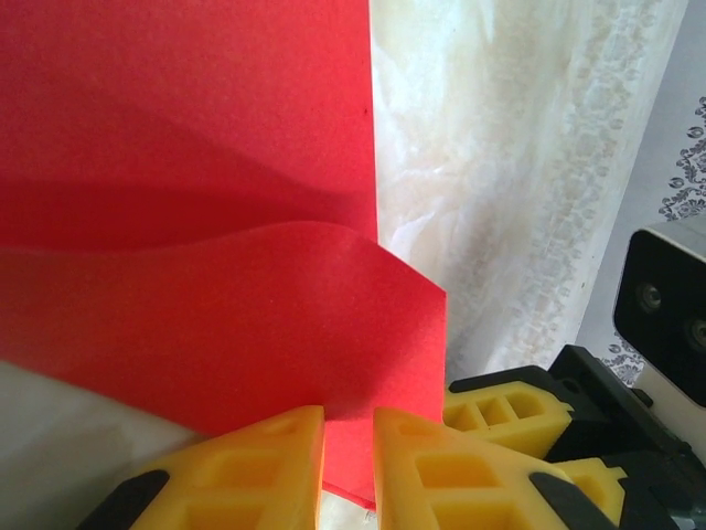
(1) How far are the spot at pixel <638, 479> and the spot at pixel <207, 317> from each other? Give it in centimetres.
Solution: 11 cm
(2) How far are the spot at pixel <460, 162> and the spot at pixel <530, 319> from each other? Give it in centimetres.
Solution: 19 cm
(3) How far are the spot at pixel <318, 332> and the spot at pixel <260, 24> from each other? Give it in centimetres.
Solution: 5 cm
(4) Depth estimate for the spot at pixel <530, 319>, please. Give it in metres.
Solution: 0.28 m
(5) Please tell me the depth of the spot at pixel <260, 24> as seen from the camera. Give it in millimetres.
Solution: 62 mm
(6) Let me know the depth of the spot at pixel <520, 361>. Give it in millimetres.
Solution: 299 mm
